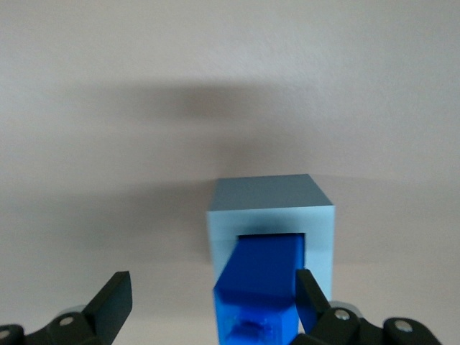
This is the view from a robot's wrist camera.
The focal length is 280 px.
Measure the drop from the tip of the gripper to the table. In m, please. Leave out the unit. 0.133
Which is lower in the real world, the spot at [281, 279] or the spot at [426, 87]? spot at [426, 87]
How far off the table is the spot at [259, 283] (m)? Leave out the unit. 0.132
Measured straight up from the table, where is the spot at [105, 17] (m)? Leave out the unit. 0.000
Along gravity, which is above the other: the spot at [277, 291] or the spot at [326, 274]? spot at [277, 291]
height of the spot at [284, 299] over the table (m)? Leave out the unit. 0.144
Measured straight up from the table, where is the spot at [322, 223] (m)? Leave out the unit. 0.079
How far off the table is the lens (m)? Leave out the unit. 0.268
